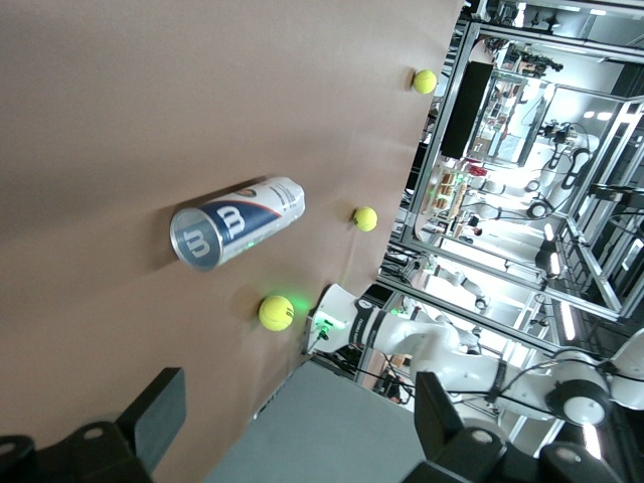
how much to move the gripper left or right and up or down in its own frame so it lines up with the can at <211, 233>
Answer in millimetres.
117 left, 51 up

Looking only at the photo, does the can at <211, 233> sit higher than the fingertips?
yes

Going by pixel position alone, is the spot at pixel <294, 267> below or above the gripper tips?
above

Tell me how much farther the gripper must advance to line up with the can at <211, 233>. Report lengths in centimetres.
27.8

